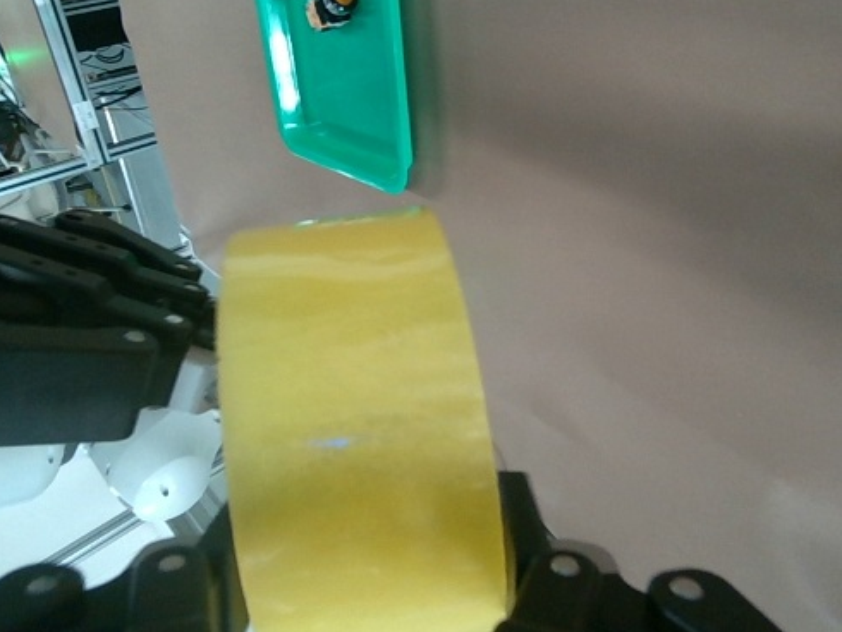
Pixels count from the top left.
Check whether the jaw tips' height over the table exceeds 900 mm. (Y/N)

N

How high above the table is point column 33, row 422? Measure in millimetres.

446

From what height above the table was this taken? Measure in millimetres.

449

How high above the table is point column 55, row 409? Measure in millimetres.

441

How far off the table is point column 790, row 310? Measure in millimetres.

0

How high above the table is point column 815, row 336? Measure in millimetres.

0

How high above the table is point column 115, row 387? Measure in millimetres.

428

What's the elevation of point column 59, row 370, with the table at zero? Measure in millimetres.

437

